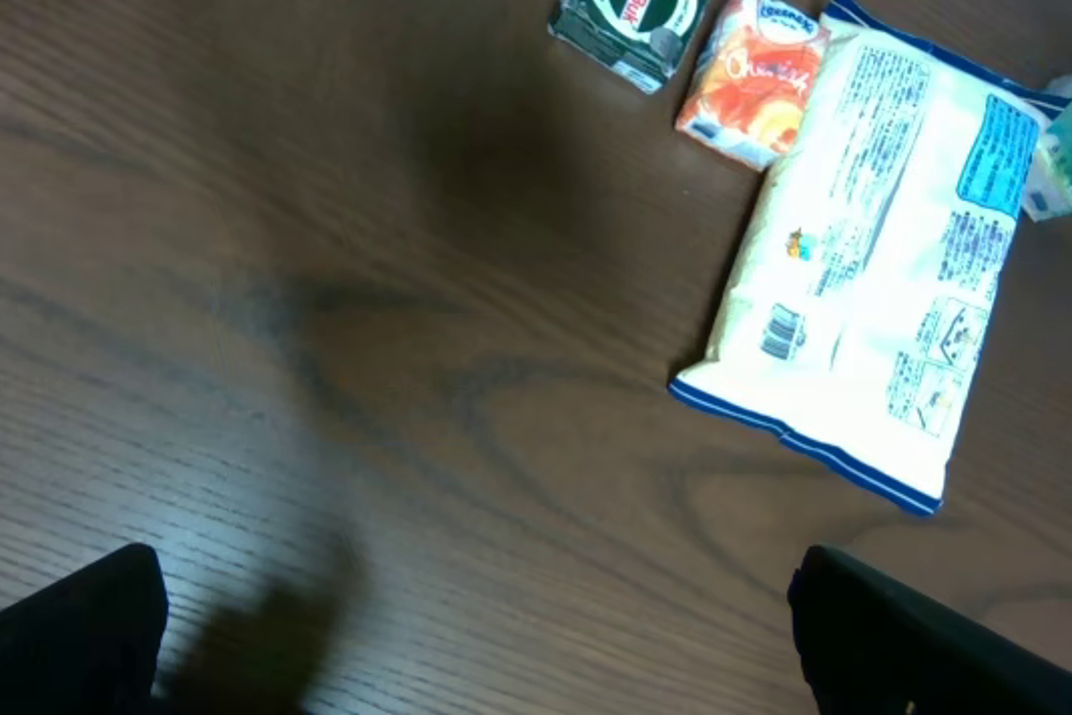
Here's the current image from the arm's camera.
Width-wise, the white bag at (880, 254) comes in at 0.116 metres.
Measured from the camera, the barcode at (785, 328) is 0.295 metres away.
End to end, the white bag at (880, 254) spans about 0.200 metres.
